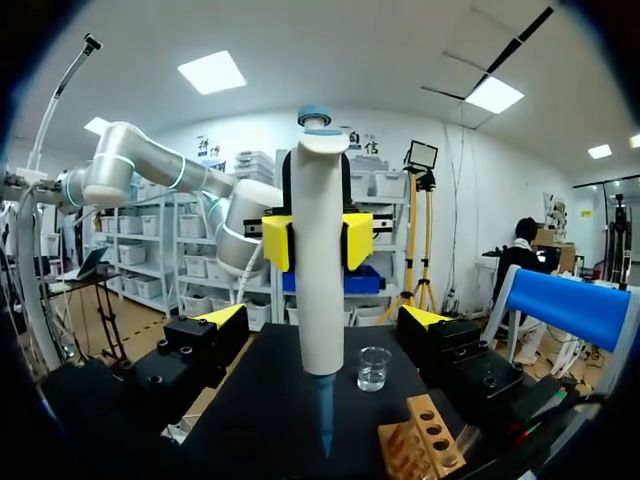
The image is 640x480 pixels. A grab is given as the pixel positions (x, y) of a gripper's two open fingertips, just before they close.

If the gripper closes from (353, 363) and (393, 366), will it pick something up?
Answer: Yes

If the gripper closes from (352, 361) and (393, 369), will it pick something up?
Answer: Yes

